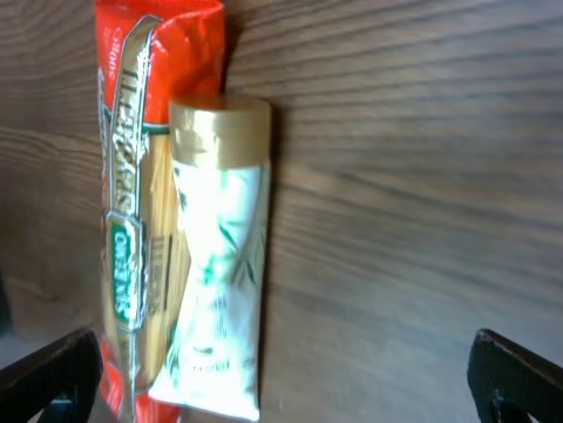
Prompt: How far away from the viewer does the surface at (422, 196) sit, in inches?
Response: 6.6in

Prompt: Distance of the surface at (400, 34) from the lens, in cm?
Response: 15.5cm

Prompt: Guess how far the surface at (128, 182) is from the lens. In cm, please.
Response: 19.6cm

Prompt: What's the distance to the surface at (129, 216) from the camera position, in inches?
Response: 8.0in

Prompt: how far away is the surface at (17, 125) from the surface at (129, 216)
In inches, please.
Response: 8.5in

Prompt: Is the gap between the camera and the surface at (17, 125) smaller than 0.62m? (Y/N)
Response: Y

